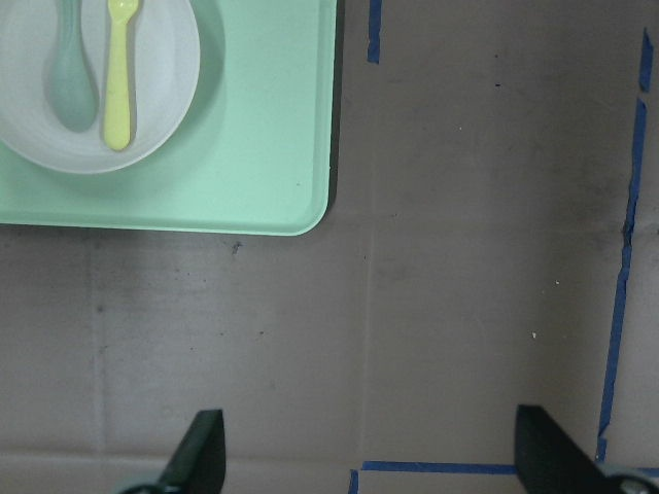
Project the fingertip-to-plate at (166, 35) vector onto the approach axis: how long is it in cm? Roughly 26.5 cm.
Please tell me how far I should go up or down in the gripper's own frame to center on the spoon at (74, 98). (Unit: cm) Estimate: 16.0 cm up.
How much left-right adjustment before the fingers are lined up with the plate at (166, 35) in cm? Close to 15.4 cm to the left.
if the hand moves 58 cm straight ahead, does it still fall short of the spoon at (74, 98)
(yes/no) no
